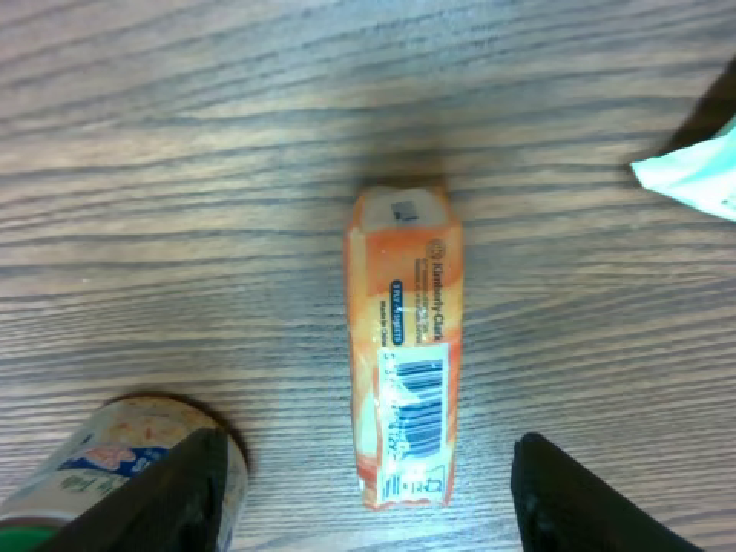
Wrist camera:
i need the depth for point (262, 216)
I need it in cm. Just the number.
15.7

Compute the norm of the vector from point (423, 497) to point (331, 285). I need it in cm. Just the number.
7.0

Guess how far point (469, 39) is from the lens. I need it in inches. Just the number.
5.4

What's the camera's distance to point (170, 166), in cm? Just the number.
15.4

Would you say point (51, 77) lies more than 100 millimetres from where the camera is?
yes

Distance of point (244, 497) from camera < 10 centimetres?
no

